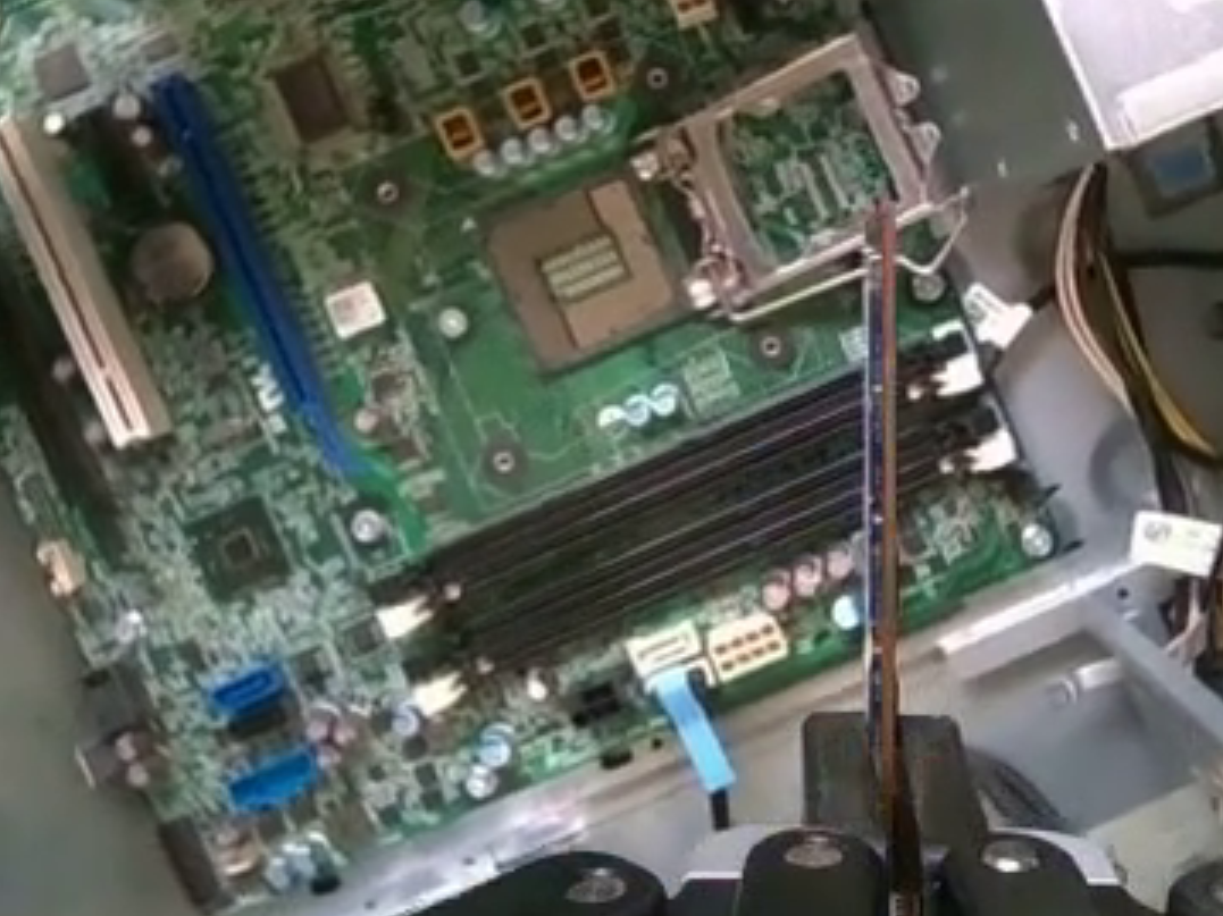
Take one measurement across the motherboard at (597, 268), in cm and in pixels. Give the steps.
Physical size ≈ 25.0 cm
Endpoints: (15, 491), (932, 141)
Size in the image = sqrt((932 - 15)^2 + (491 - 141)^2) = 982 px
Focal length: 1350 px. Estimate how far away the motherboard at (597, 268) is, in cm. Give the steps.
Distance from the camera = focal length * physical size / size in the image = 1350 * 25.0 / 982 = 34.4 cm
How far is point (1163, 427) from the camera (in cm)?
35.2
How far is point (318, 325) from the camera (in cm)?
34.6
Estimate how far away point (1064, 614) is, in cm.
35.9
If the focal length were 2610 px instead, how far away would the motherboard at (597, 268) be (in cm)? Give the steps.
Distance from the camera = focal length * physical size / size in the image = 2610 * 25.0 / 982 = 66.4 cm
